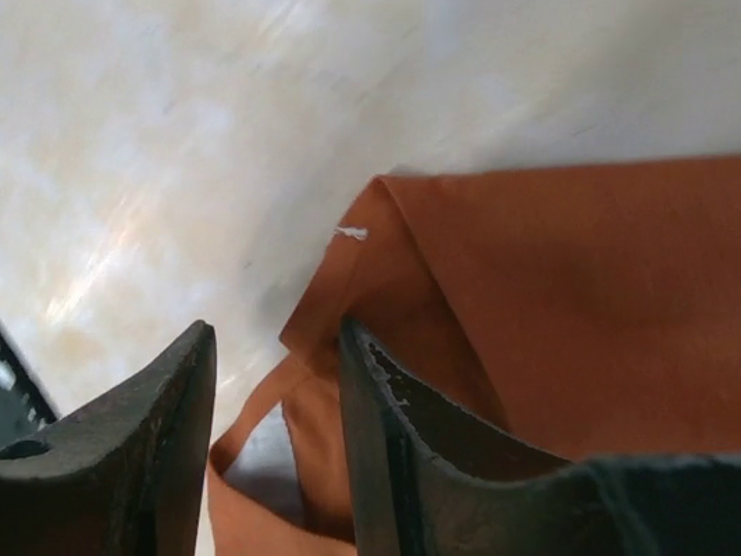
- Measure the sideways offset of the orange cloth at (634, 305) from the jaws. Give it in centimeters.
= right 7.1
